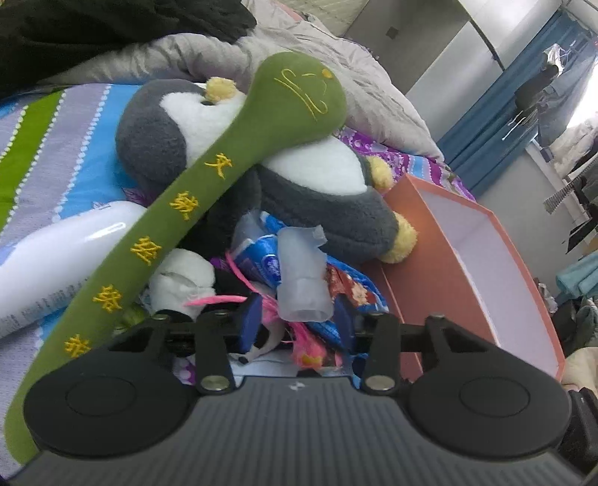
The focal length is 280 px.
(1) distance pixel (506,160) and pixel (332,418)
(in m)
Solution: I'd say 2.486 m.
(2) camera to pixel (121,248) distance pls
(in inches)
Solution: Around 5.5 in.
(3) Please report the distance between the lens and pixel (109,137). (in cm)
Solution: Around 25.2 cm.
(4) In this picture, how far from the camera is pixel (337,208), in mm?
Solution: Looks like 236 mm.
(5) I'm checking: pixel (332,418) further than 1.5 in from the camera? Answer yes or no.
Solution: yes
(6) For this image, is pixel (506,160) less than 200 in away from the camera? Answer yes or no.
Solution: yes
